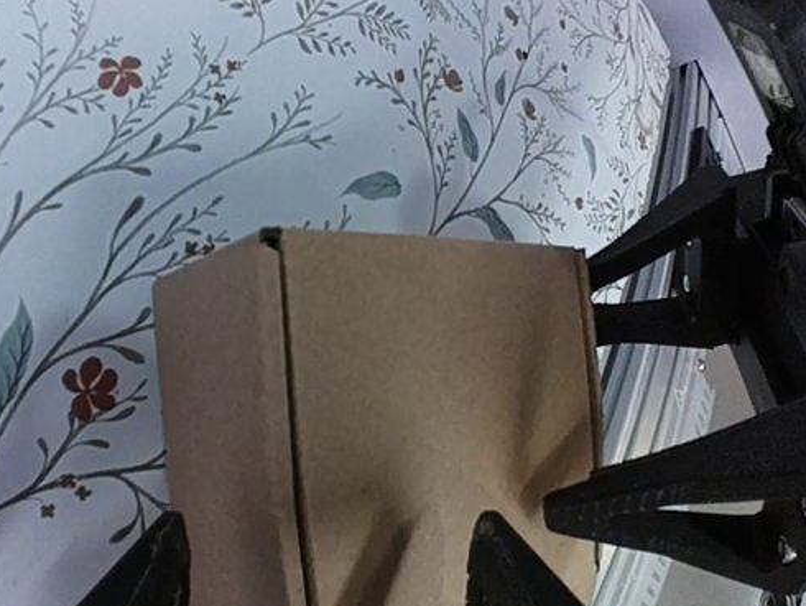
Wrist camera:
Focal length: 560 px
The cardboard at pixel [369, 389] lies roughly 30 millimeters from the fingertips.
